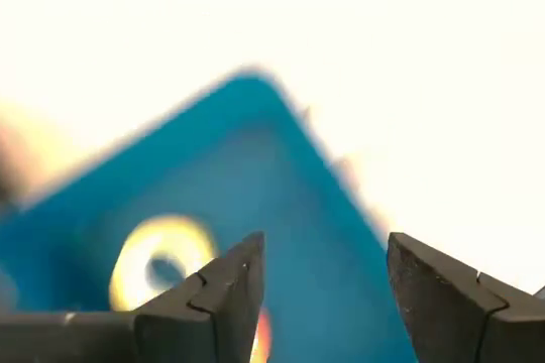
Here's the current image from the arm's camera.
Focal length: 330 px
Operator: Looking at the image, is the yellow tape roll @ 160,264 situated on the gripper's left or right?
Robot: left
Operator: Forward distance along the approach axis, fingertips to the yellow tape roll @ 160,264? (in millimetres) A rough figure will do.
Robot: 106
